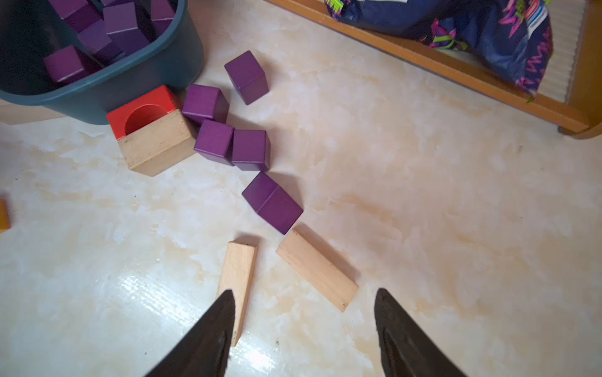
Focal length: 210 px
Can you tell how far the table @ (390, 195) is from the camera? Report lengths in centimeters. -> Approximately 21.3cm.
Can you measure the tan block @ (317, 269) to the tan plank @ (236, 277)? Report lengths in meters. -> Approximately 0.071m.
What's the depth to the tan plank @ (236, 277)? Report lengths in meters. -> Approximately 0.182m.
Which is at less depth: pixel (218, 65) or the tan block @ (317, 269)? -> The tan block @ (317, 269).
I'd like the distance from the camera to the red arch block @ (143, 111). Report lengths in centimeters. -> Approximately 19.7cm.
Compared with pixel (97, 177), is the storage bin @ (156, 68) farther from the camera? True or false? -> False.
